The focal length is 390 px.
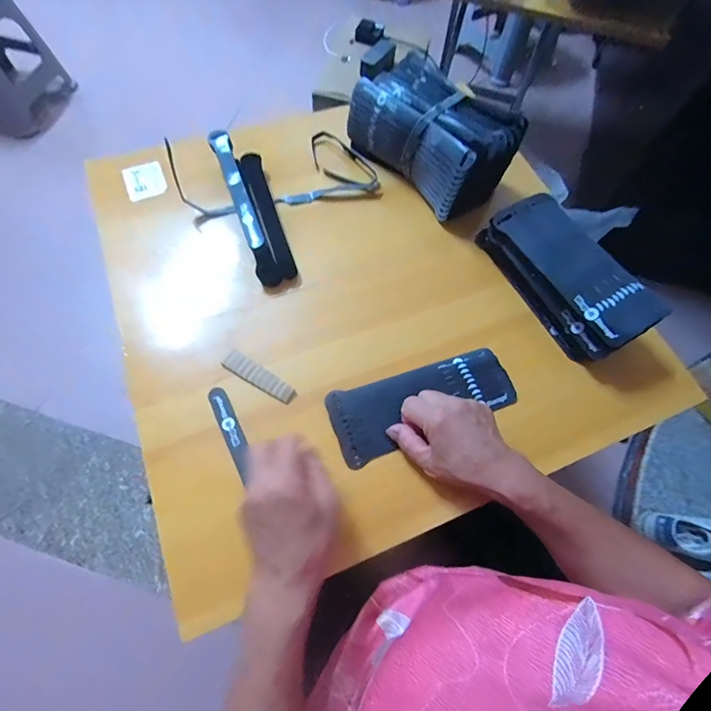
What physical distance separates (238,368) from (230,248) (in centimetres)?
15.1

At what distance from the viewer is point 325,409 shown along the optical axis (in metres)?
0.404

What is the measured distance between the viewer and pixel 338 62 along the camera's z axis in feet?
3.886

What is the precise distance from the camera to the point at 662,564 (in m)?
0.321

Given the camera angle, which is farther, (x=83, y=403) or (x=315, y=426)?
(x=83, y=403)

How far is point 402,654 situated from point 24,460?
3.123 feet

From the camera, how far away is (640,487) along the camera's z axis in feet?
2.693

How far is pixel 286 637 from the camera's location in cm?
25.9

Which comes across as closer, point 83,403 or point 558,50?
point 83,403

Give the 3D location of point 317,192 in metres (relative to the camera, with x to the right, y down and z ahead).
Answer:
(-0.051, -0.218, 0.521)

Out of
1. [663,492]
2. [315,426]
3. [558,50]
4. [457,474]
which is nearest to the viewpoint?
[457,474]

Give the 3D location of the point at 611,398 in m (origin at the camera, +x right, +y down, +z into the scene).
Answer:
(0.274, 0.047, 0.417)

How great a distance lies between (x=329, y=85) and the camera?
1169mm

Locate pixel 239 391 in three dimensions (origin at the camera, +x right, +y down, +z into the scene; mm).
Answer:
(-123, 38, 410)

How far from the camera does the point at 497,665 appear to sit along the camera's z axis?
0.231 m

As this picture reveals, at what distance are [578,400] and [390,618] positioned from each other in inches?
11.46

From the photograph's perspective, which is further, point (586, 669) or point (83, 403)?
point (83, 403)

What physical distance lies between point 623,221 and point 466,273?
2.053 ft

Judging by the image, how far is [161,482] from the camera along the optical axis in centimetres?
36.6

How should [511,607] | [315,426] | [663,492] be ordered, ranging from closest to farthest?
[511,607], [315,426], [663,492]

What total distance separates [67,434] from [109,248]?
603mm

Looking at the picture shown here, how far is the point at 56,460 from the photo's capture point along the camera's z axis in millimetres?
832

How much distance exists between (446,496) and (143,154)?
59.3 cm
